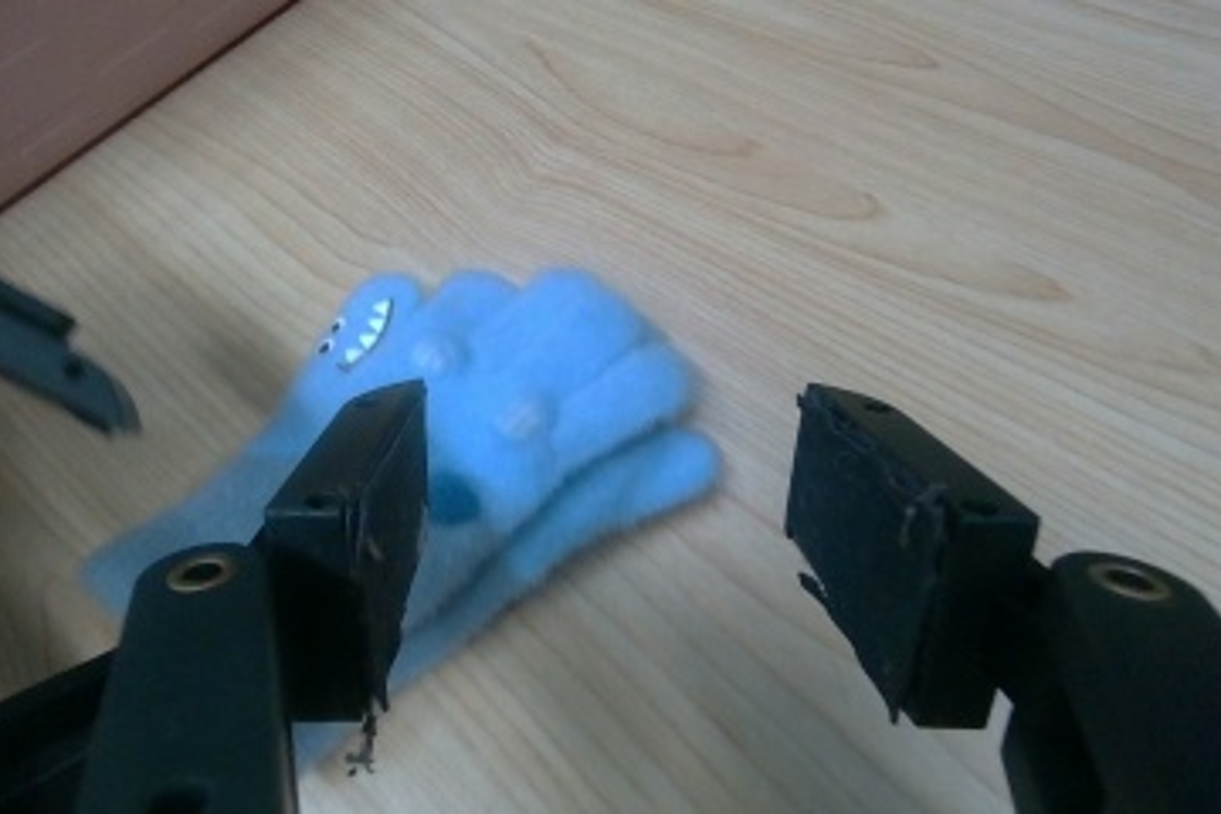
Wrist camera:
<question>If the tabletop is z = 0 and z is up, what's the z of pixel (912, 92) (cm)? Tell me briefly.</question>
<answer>It's 0.0 cm up.</answer>
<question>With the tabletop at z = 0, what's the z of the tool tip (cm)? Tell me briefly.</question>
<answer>The drop is 6.3 cm.</answer>
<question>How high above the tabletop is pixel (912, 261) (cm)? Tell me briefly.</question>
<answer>Its height is 0.0 cm.</answer>
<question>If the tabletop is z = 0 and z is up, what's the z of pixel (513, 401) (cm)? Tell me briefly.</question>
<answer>Its height is 1.9 cm.</answer>
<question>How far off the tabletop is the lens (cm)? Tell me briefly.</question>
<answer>The camera is at 16.4 cm.</answer>
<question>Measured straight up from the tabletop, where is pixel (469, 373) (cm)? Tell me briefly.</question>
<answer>Its height is 1.8 cm.</answer>
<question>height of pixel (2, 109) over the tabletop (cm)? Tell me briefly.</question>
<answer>It's 3.0 cm up.</answer>
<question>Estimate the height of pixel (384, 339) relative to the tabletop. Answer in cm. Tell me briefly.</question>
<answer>It's 1.9 cm up.</answer>
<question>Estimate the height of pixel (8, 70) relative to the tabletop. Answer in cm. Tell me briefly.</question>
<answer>It's 3.8 cm up.</answer>
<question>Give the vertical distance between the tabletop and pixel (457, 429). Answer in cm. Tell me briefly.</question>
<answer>Its height is 1.9 cm.</answer>
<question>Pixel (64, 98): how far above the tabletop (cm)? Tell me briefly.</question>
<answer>Its height is 2.1 cm.</answer>
